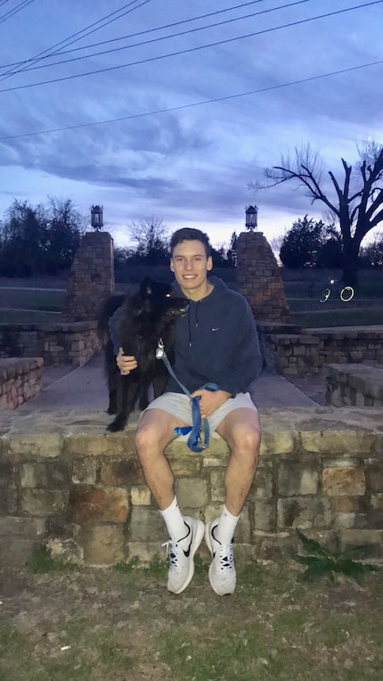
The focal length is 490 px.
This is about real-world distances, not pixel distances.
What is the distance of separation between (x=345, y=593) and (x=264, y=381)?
20.9 ft

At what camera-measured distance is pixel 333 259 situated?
2433cm

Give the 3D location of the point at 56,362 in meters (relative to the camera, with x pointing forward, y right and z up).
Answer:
(10.23, -2.84, -0.46)

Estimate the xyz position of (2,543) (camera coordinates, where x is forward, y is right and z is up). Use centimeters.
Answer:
(247, -96, -103)

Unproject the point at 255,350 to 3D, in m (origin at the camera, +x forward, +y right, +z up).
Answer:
(2.54, 0.33, -0.05)

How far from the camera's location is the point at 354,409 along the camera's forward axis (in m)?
2.96

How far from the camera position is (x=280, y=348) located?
927 centimetres

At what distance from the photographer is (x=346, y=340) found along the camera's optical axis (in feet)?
32.1

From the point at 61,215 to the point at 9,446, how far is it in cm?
2717

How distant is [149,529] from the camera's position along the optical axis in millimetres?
2484

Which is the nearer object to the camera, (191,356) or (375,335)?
(191,356)

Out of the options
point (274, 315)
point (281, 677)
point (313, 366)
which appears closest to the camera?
point (281, 677)

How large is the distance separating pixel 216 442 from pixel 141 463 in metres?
0.41

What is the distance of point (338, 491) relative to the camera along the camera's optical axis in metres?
2.48

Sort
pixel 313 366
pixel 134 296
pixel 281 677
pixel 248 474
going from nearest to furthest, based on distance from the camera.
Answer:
1. pixel 281 677
2. pixel 248 474
3. pixel 134 296
4. pixel 313 366

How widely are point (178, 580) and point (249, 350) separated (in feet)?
3.76

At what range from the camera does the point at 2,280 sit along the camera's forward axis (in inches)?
893

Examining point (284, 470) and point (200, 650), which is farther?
point (284, 470)

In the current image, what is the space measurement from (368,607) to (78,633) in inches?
48.5

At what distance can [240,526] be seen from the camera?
8.14ft

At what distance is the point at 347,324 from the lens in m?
14.8

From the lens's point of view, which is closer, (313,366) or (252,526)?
(252,526)

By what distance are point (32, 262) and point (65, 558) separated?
77.7 feet
